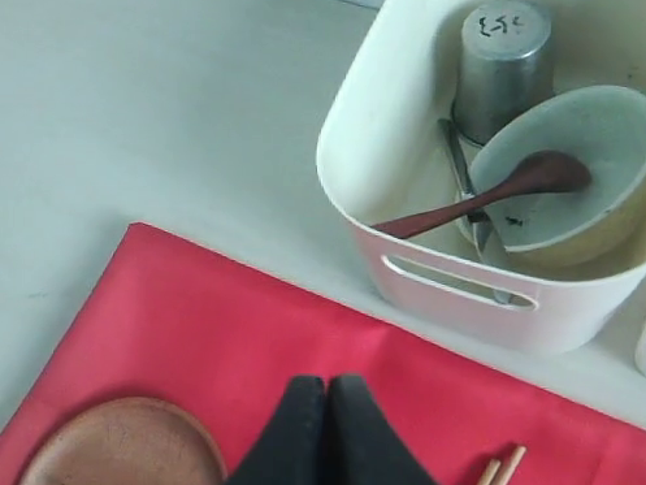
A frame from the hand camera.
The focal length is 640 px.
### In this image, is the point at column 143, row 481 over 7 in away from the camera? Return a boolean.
true

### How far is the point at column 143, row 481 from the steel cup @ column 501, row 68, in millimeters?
I'd say 347 mm.

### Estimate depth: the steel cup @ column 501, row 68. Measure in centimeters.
Close to 41.0 cm.

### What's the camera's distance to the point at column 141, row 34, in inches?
Roughly 23.6 in from the viewpoint.

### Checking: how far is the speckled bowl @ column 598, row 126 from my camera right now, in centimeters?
About 40.5 cm.

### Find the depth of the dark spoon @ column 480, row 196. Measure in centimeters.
Somewhere near 39.5 cm.

